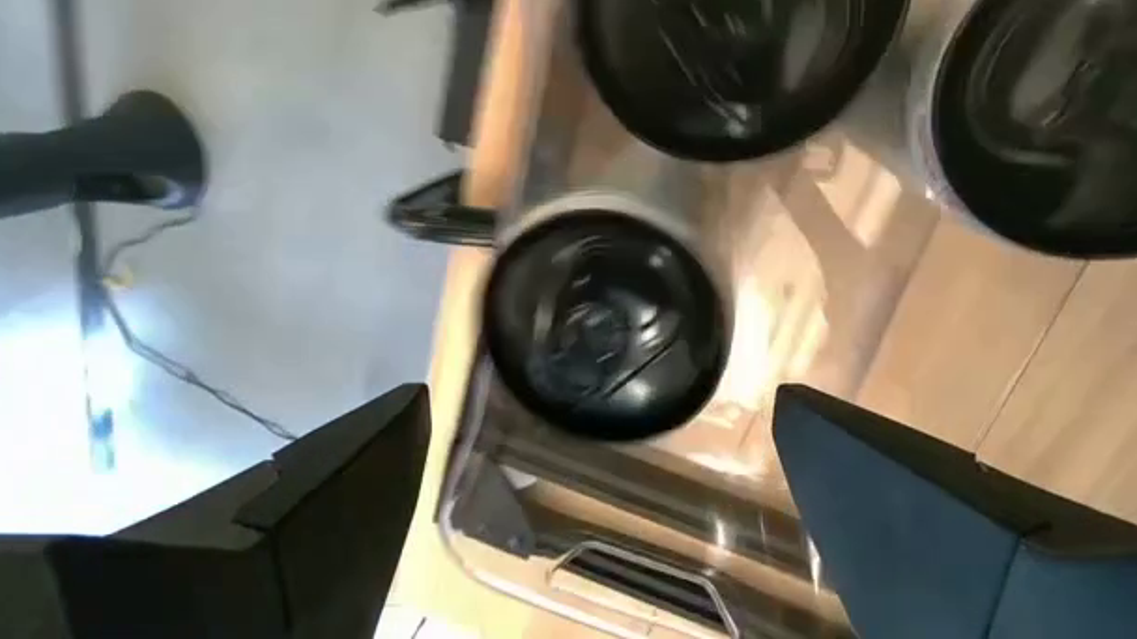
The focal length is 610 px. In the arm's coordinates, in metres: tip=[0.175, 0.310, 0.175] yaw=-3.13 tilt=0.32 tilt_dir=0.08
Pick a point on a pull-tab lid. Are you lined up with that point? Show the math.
Pull-tab lid: pixel (1044, 86)
Where the gripper would land: (706, 213)
Error right in the picture ≈ 0.061 m
Error up in the picture ≈ 0.056 m
Picture right, in the arm's axes = (cos(yaw), sin(yaw)) = (cos(-3.13), sin(-3.13)) = (-1.000, -0.012)
Picture up, in the arm's axes = (-sin(yaw), cos(yaw)) = (0.012, -1.000)
Move = error right · picture right + error up · picture up = 0.061 · (-1.000, -0.012) + 0.056 · (0.012, -1.000) = (-0.060, -0.057) m
New position = tip + move = (0.175, 0.310) + (-0.060, -0.057) = (0.115, 0.253) m
Distance to move = √((-0.060)² + (-0.057)²) = 0.083 m
Lined up (within 0.02 m)? 0.083 ≥ 0.02, so no
